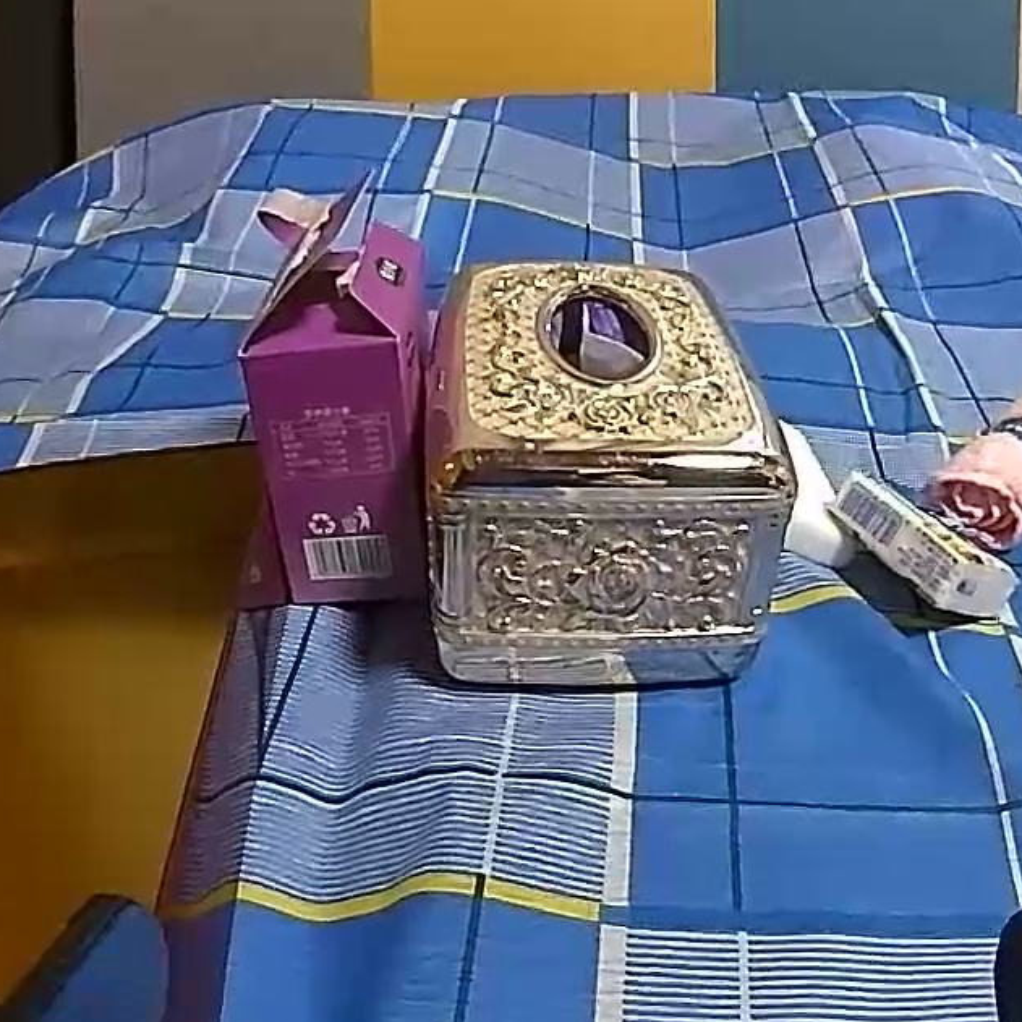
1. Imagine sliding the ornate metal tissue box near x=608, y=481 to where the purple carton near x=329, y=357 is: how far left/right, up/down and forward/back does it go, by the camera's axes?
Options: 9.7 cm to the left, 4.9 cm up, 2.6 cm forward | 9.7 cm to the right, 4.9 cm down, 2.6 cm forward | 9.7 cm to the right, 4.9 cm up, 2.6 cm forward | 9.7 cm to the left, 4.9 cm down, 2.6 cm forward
9.7 cm to the left, 4.9 cm up, 2.6 cm forward
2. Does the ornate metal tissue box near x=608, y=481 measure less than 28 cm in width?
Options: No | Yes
Yes
